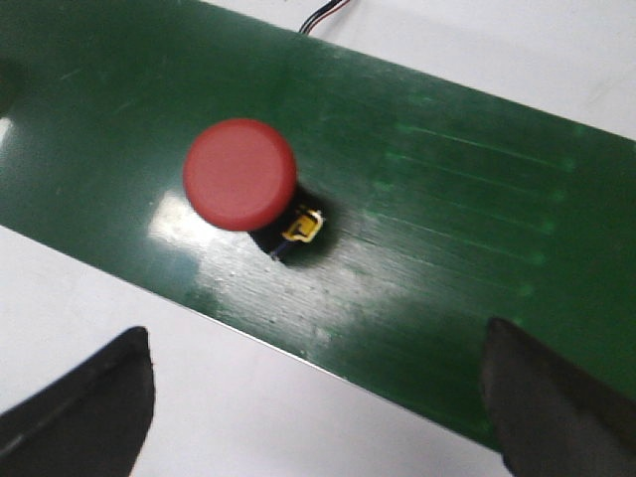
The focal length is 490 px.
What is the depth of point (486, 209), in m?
0.22
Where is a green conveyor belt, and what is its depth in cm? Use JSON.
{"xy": [480, 206], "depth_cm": 22.3}
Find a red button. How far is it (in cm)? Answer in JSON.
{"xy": [239, 169], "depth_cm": 15.8}
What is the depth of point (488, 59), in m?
0.31
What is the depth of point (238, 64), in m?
0.25
